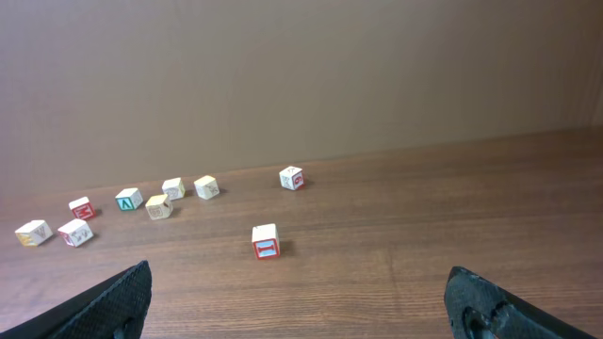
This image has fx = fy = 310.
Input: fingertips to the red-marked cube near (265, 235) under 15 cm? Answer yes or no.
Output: No.
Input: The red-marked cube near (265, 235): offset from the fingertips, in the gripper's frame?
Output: 4.4 cm to the left, then 16.4 cm down, then 24.1 cm forward.
